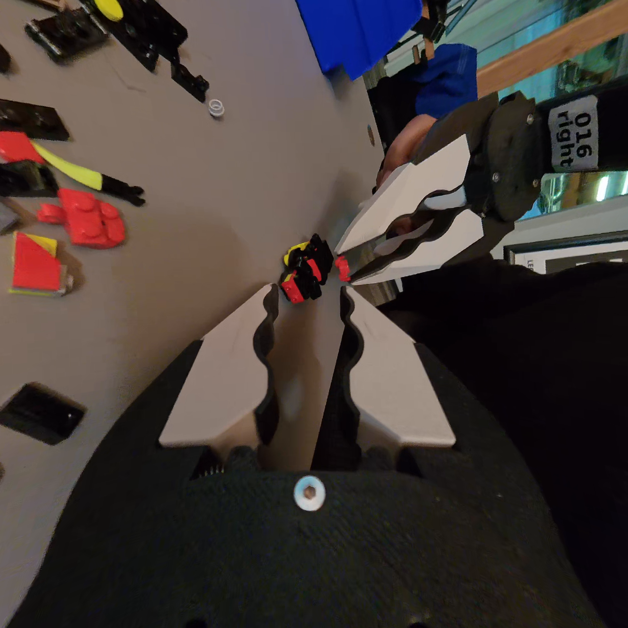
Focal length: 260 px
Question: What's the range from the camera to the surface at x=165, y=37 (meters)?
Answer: Around 0.114 m.

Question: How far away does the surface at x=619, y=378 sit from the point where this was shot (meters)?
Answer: That's 0.179 m.

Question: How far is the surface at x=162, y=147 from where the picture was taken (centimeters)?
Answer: The surface at x=162, y=147 sits about 11.2 cm away.

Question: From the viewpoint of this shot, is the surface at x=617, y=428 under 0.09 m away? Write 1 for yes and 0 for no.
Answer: 0

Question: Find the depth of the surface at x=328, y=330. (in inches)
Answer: Looks like 8.6 in.

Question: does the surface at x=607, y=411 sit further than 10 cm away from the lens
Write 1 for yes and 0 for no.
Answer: 1

